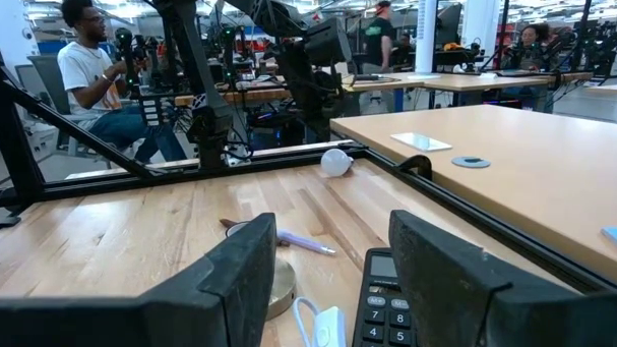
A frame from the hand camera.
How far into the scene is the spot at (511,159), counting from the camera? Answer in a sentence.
The distance from the camera to the spot at (511,159) is 0.736 metres.
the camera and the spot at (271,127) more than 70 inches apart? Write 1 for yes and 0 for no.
1
